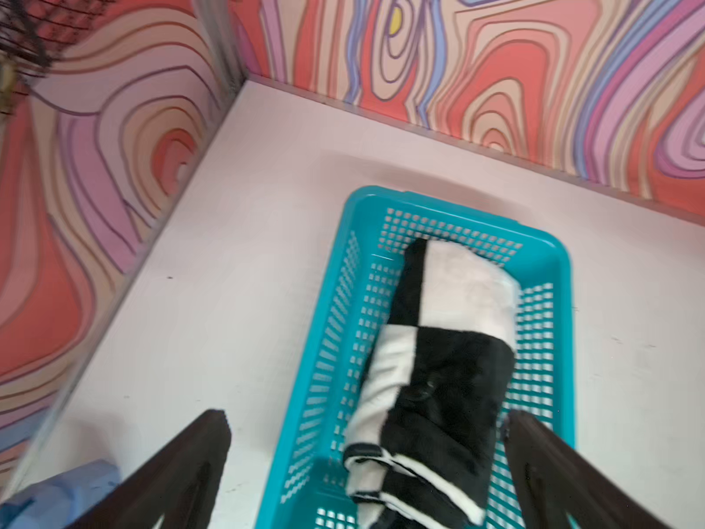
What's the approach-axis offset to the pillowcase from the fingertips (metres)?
roughly 0.160 meters

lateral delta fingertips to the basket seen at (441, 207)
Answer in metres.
0.092 meters to the right

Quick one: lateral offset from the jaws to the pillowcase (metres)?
0.077 meters to the right

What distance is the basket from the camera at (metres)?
roughly 0.343 meters

